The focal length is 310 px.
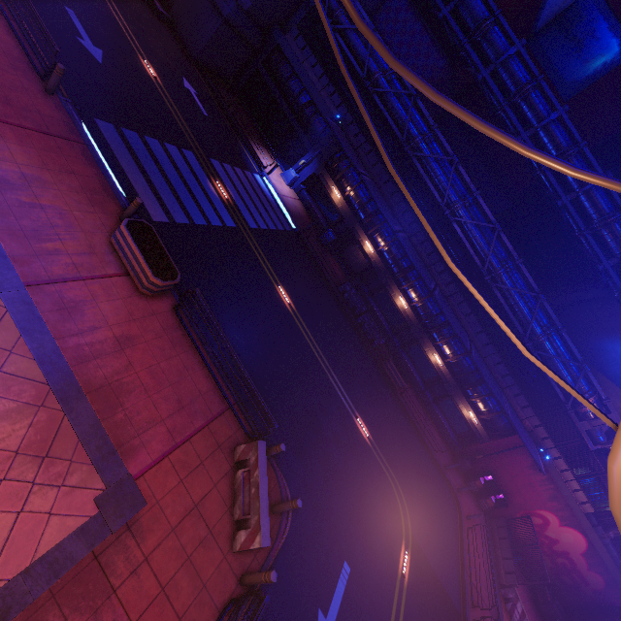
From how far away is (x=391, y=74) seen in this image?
20859 millimetres

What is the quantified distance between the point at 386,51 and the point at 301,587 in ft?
39.4

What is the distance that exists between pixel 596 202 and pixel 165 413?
27.0 metres

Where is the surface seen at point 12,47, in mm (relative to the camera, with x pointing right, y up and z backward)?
(-9609, 8484, -10000)

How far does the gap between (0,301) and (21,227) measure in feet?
7.12

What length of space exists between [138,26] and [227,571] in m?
26.6

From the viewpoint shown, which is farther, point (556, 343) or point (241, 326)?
point (556, 343)

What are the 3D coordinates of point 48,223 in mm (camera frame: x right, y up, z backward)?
(-6855, 2268, -8109)

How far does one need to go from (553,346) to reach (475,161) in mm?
19030

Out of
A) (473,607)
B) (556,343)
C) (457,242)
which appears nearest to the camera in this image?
(473,607)

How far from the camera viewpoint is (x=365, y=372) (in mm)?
19734

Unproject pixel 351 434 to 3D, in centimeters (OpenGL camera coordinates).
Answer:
(199, -597, -1498)

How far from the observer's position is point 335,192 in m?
24.3

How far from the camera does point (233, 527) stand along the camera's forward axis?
8.05 metres

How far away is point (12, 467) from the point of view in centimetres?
548

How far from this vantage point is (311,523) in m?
10.4

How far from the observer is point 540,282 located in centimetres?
3581

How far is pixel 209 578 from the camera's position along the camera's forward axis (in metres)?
7.05

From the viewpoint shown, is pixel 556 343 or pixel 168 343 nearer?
pixel 168 343

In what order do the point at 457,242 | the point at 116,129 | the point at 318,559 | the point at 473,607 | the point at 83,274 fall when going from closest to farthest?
the point at 83,274
the point at 318,559
the point at 116,129
the point at 473,607
the point at 457,242

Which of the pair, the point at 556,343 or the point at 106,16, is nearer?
the point at 106,16

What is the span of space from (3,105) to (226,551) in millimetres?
13493

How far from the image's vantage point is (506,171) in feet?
96.5
